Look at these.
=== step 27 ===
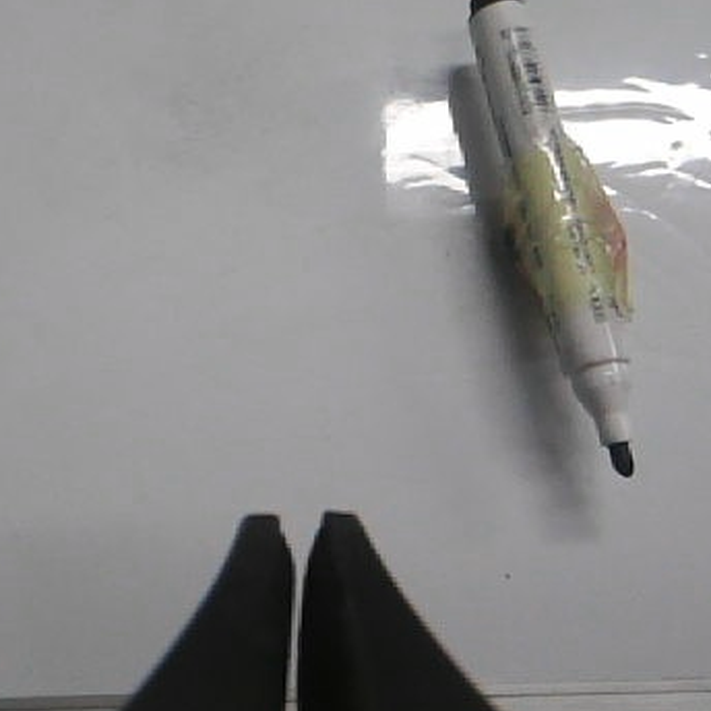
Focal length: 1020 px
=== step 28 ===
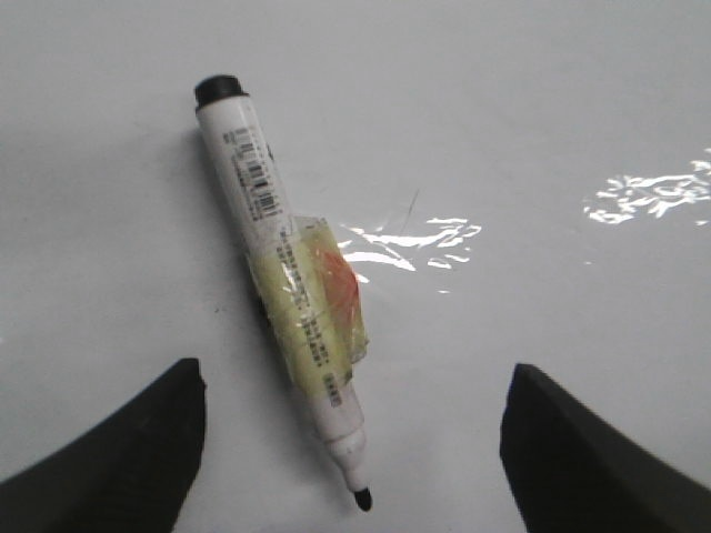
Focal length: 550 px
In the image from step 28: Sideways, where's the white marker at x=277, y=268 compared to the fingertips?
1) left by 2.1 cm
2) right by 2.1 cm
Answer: 1) left by 2.1 cm
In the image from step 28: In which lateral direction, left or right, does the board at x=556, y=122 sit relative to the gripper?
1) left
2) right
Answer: 2) right
